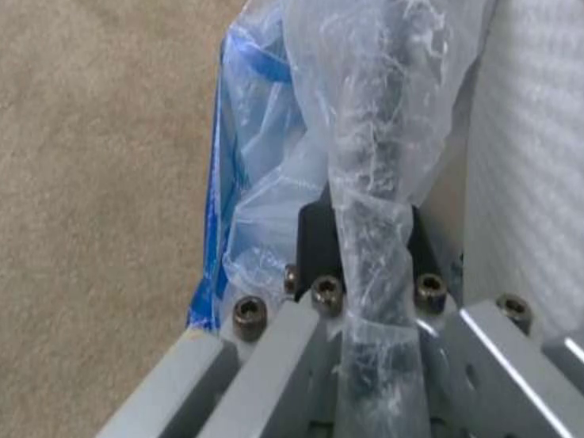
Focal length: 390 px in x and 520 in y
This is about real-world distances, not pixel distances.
Measure the spot at pixel (210, 12) to the spot at pixel (295, 361), straight line. 0.544 m
Tell me the distance from the viewpoint to the spot at pixel (79, 275). 0.380 m
What is the distance between the camera and the spot at pixel (177, 119)? 0.459 m
